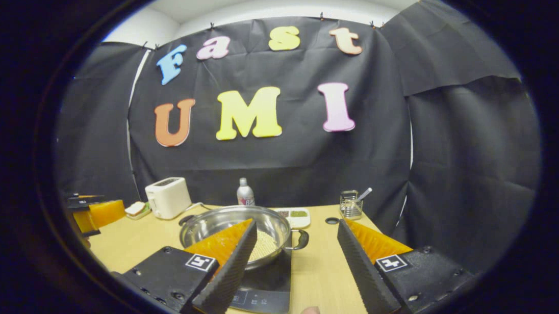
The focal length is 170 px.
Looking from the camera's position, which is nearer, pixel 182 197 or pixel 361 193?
pixel 182 197

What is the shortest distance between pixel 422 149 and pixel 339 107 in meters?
0.51

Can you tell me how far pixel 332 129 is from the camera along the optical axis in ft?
2.52

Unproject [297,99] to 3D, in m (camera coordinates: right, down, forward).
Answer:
(0.089, -0.345, 0.809)

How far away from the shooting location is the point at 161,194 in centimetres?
53.5

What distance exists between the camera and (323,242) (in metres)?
0.42

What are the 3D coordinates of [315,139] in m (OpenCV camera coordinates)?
(0.179, -0.096, 0.792)

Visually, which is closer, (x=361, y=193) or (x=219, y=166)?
(x=361, y=193)

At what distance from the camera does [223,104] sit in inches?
33.31

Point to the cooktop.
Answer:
(270, 287)

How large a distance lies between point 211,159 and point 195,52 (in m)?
0.92

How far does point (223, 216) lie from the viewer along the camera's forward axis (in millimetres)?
435

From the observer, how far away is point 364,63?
700 mm

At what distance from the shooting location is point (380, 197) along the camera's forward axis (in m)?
0.75

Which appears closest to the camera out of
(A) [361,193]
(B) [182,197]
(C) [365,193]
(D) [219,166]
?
(C) [365,193]

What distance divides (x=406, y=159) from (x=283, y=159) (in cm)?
68.4

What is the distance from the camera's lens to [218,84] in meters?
0.84

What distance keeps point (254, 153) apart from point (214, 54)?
82.5 cm
